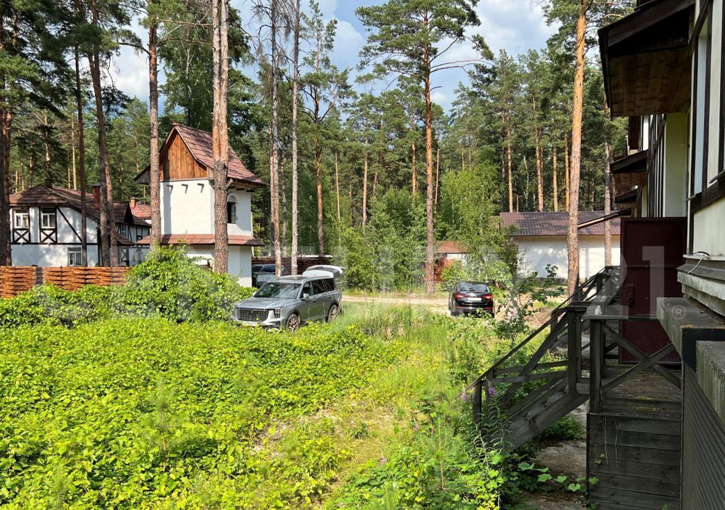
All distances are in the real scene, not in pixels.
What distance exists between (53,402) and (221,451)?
9.82ft

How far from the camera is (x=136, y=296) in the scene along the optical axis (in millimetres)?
16043

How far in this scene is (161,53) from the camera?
2412 cm

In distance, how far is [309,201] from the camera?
51614 millimetres

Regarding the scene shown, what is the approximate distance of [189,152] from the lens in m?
28.9

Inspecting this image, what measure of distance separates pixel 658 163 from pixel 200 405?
8.92m

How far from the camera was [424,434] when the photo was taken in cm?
663

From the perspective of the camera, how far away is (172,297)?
52.5 ft

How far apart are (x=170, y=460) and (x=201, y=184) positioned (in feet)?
81.0

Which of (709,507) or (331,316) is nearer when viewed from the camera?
(709,507)

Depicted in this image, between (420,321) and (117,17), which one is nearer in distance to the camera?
(420,321)

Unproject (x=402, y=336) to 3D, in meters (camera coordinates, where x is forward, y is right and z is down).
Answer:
(14.56, 1.16, 2.36)

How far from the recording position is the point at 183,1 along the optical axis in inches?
792

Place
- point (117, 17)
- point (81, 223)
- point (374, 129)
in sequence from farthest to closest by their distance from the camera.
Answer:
1. point (374, 129)
2. point (81, 223)
3. point (117, 17)

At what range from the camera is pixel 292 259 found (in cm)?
2736

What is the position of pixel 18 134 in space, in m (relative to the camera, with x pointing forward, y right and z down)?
(31.81, -22.03, -7.69)

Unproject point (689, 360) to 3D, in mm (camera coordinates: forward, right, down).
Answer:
(2426, 1568, 507)

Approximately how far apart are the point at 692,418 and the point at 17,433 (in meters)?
6.95

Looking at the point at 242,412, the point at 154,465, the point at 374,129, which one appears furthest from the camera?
the point at 374,129

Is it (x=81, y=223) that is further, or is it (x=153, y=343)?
(x=81, y=223)

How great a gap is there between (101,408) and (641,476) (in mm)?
7116

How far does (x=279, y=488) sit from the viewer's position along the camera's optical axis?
5.60 meters

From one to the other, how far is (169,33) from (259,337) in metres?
12.9
